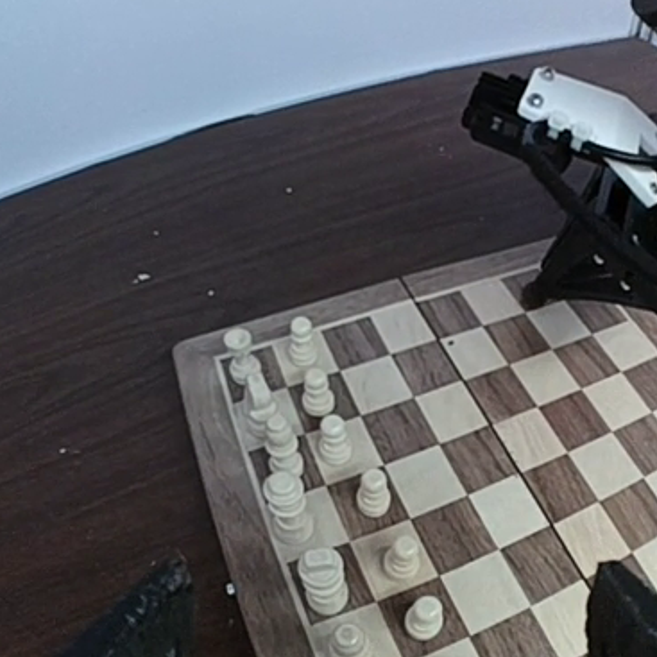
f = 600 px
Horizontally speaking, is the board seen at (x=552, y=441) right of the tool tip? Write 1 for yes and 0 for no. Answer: 1
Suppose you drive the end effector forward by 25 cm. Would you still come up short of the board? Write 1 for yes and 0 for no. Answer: 0
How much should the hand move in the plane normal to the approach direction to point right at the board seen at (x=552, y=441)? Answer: right: 8.2 cm and down: 10.6 cm
